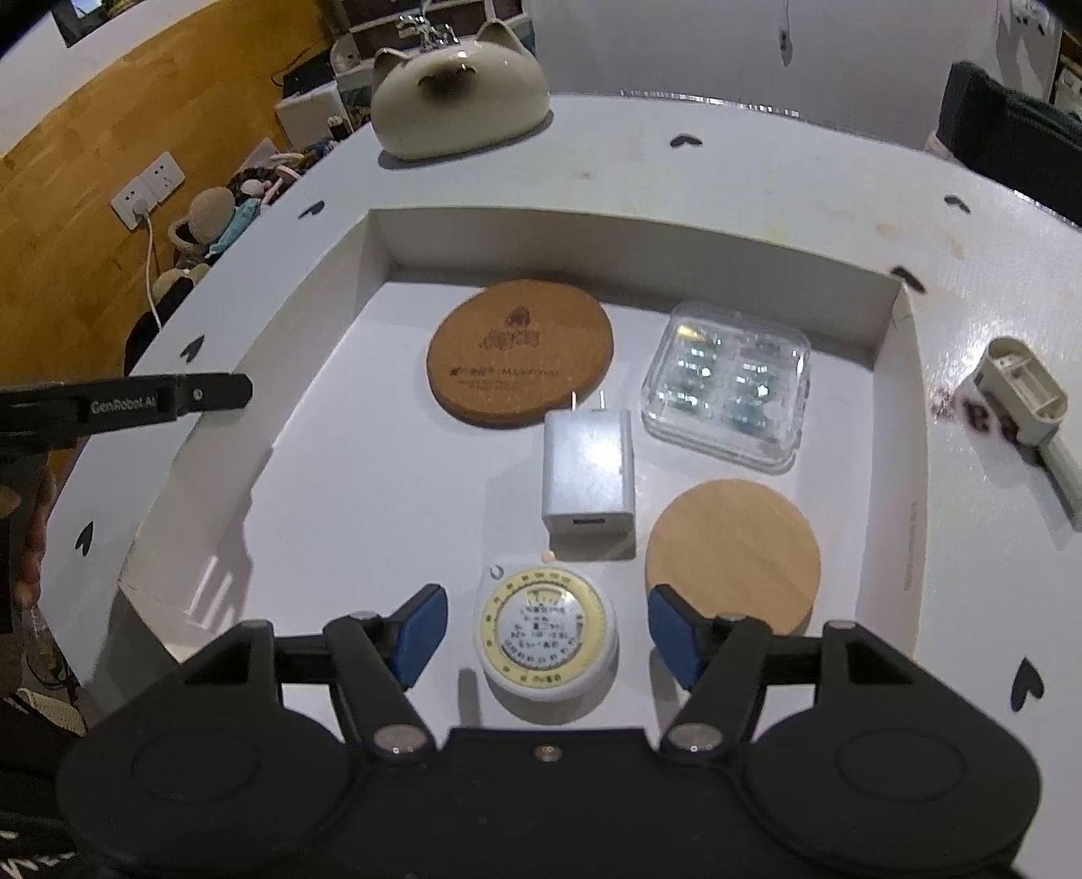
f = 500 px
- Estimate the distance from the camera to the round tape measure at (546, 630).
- approx. 17.1 centimeters
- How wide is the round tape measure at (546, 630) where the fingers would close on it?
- approx. 5.1 centimeters
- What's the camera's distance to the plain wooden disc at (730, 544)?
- approx. 17.6 centimeters
